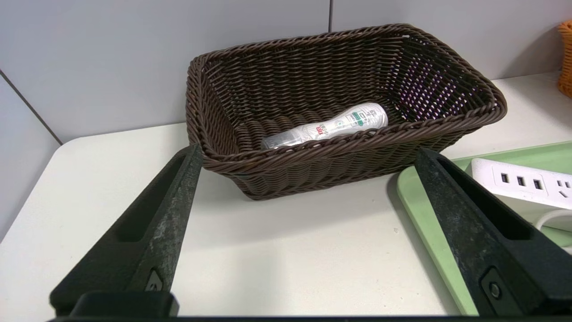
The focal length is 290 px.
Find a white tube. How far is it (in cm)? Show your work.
Position in the image: (328, 126)
Edge pixels: (264, 138), (385, 112)
Apparent size = sqrt((385 - 264)^2 + (138 - 112)^2) = 124 px
Real size ≈ 14.7 cm
Depth = focal length * real size / apparent size = 290 * 14.7 / 124 = 34.4 cm
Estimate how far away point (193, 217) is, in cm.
31.6
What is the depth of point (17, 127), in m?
0.356
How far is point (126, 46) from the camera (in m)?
0.344
